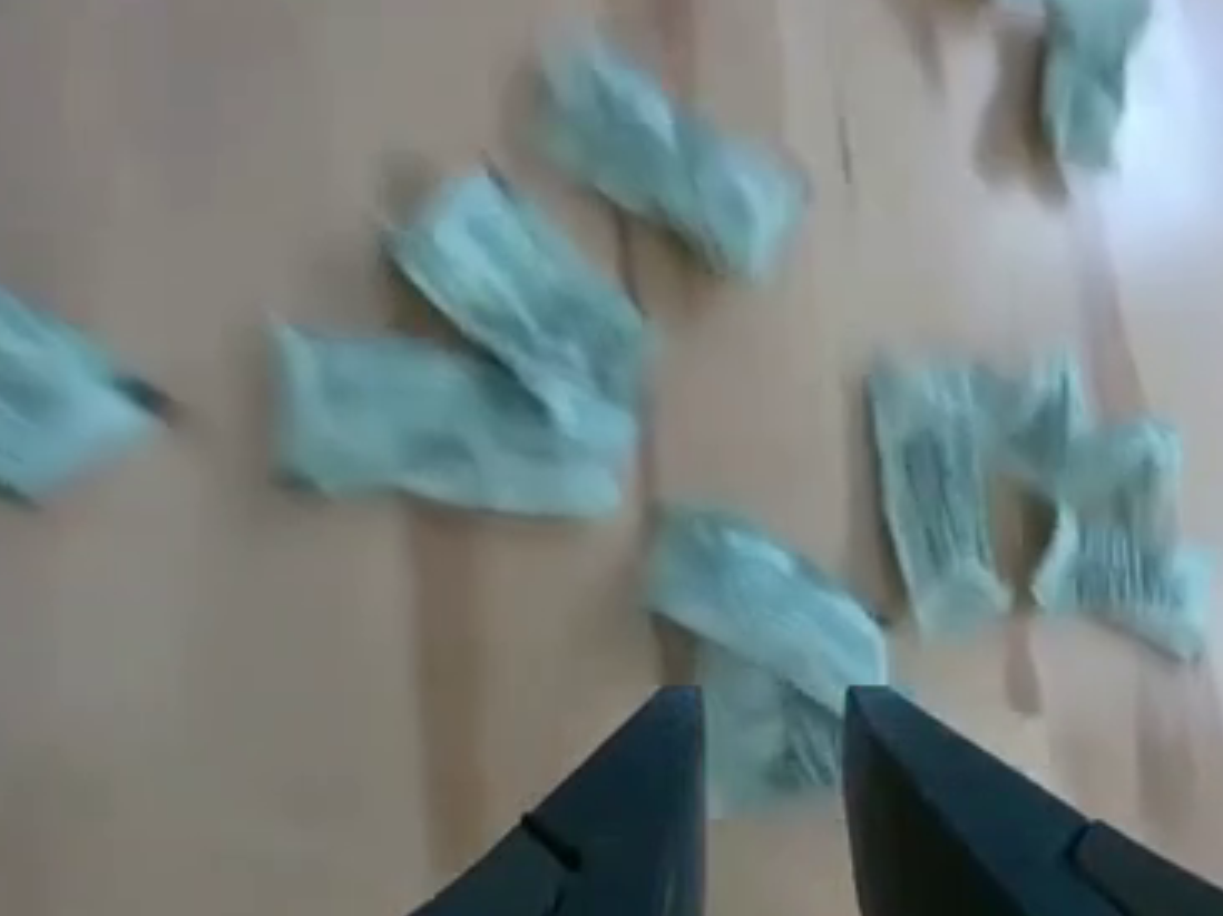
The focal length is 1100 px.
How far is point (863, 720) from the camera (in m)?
0.098
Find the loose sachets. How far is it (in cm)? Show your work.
Position in the image: (516, 285)
Edges: (434, 201), (637, 409)
Span in the image = √((637 - 434)² + (409 - 201)²) = 291 px
Real span ≈ 5.0 cm
Depth = focal length × real span / span in the image = 1100 × 5.0 / 291 = 18.9 cm
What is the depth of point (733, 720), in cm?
19.3
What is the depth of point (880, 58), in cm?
24.3
